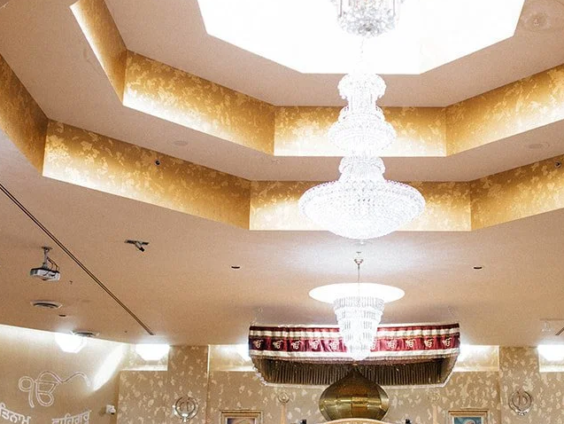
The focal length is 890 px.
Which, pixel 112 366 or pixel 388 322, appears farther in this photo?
pixel 112 366

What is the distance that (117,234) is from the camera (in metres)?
11.1

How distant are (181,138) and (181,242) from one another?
2.14 meters

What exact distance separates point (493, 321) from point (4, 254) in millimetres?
8551

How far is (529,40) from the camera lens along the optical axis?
825 cm

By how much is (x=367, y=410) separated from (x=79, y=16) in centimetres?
1109

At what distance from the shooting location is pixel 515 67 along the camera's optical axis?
29.1ft

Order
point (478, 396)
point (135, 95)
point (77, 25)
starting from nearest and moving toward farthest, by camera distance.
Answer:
point (77, 25), point (135, 95), point (478, 396)

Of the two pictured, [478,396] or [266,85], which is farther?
[478,396]

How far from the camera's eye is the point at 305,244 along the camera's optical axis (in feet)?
37.4

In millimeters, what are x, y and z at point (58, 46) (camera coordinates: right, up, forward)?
(-1886, 1410, 7877)

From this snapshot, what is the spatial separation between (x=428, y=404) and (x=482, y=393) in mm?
1153

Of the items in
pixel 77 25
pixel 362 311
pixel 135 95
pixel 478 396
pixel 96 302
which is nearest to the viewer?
pixel 77 25

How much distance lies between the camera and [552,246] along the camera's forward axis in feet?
36.4

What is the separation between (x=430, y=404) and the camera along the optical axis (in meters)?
18.6

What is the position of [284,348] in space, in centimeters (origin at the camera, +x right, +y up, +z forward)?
(6, -234, 1537)

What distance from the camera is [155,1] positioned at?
7.97 metres

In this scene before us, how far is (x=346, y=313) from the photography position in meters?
11.6

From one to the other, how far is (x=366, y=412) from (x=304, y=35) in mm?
9555

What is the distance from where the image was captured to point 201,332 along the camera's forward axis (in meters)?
17.4

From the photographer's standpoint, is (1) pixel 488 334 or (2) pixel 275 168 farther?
(1) pixel 488 334

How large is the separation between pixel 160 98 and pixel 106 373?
1131cm

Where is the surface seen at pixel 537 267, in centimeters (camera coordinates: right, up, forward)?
(359, -78, 1219)
